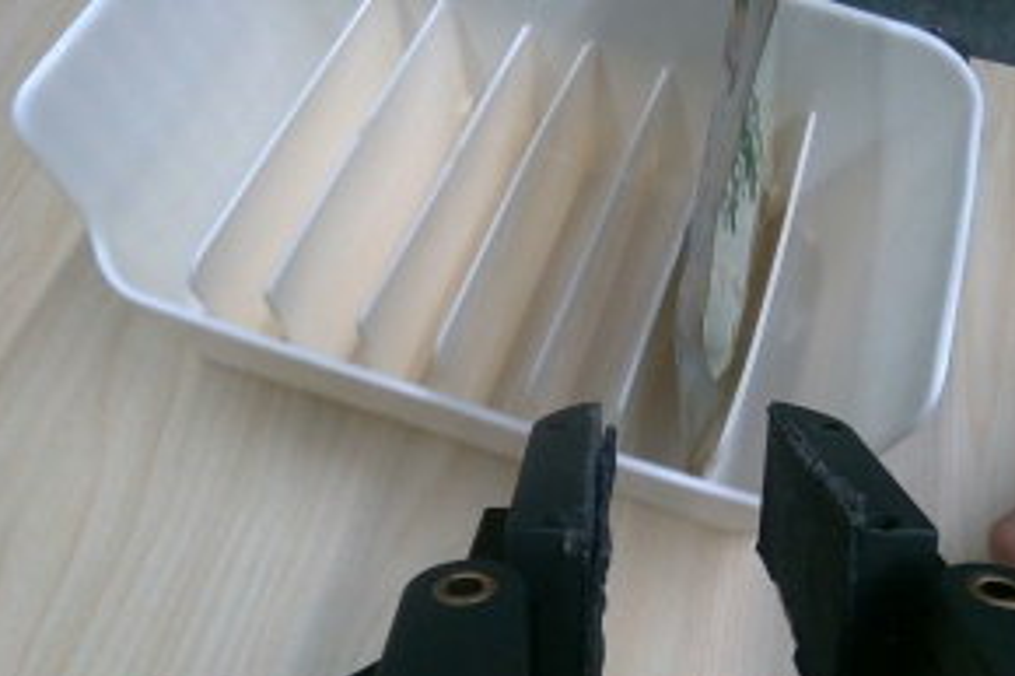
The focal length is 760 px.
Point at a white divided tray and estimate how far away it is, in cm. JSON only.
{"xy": [379, 180], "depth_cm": 24.1}
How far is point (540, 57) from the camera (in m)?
0.258
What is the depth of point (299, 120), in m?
0.229
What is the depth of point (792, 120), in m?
0.256
